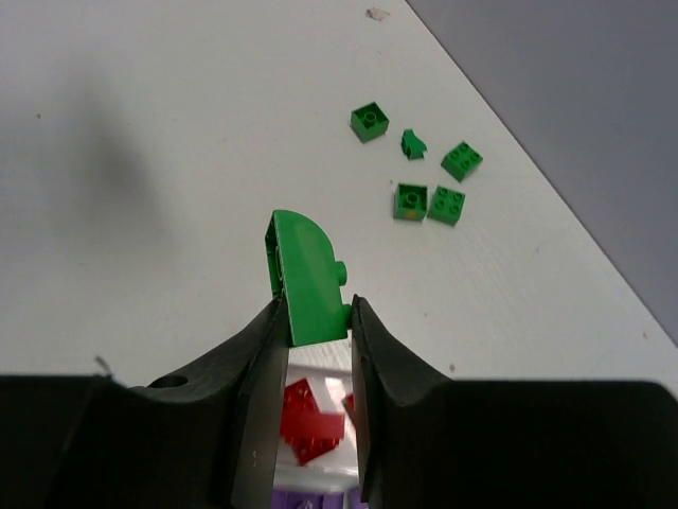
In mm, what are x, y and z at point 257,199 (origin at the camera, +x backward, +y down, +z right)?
(-448, -66, -88)

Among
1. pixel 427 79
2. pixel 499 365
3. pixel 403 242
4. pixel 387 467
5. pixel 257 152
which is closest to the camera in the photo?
pixel 387 467

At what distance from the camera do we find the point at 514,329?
412 millimetres

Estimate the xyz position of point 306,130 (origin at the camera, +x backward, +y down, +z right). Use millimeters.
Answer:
(-485, -152, -38)

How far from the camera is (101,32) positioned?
52.5cm

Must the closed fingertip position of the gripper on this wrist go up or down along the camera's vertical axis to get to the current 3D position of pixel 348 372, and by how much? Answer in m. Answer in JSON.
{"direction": "down", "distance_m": 0.084}

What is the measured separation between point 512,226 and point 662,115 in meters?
0.162

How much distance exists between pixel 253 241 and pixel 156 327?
0.410 ft

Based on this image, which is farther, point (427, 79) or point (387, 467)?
point (427, 79)

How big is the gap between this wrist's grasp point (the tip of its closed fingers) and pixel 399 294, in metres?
0.278

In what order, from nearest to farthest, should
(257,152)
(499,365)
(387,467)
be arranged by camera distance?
1. (387,467)
2. (499,365)
3. (257,152)

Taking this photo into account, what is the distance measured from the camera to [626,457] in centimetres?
3.1

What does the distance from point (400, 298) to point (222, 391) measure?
0.360 meters

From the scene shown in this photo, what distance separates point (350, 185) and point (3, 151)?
38.5cm

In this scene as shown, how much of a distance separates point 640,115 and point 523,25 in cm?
15.0

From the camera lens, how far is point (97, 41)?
1.701 ft

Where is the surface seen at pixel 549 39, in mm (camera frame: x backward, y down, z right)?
(-398, -214, 204)

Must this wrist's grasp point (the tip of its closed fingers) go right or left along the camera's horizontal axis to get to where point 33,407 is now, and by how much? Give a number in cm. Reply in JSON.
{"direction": "left", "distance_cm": 1.8}

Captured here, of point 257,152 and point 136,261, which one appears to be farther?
point 257,152

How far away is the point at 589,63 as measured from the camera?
1.220ft

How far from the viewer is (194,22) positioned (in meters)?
0.540

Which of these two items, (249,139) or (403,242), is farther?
(249,139)

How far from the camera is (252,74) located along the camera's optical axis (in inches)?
20.15

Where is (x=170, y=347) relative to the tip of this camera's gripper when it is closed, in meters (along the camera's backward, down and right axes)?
(-0.237, 0.064, -0.152)

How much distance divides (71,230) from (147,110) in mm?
165

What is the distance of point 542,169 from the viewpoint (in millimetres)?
478

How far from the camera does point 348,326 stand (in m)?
0.142
